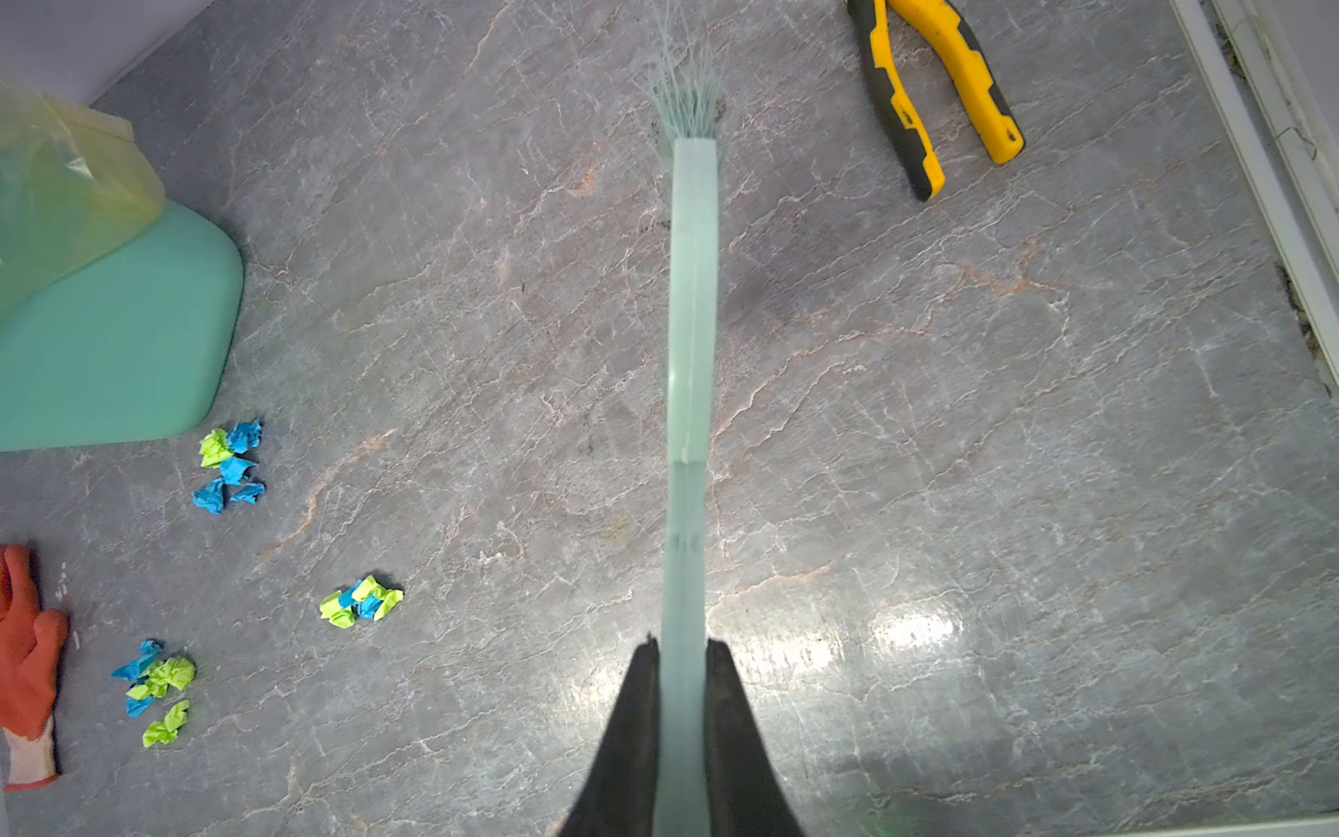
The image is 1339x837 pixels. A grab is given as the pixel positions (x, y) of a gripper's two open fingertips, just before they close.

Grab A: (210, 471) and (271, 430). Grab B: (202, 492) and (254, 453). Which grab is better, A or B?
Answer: A

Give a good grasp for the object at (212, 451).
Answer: [[213, 471], [266, 428]]

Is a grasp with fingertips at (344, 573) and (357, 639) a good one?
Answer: Yes

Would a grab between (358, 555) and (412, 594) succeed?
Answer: No

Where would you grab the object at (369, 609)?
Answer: [[370, 640], [373, 545]]

